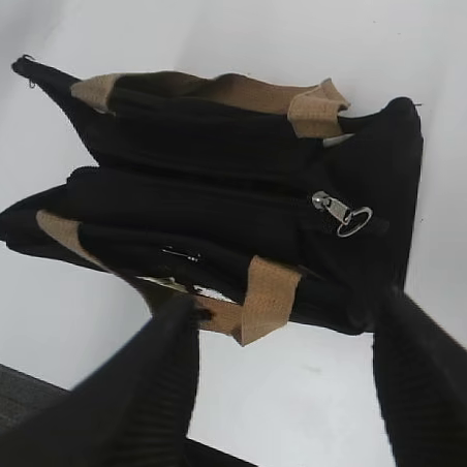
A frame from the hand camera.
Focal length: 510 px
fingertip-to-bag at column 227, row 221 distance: 142mm
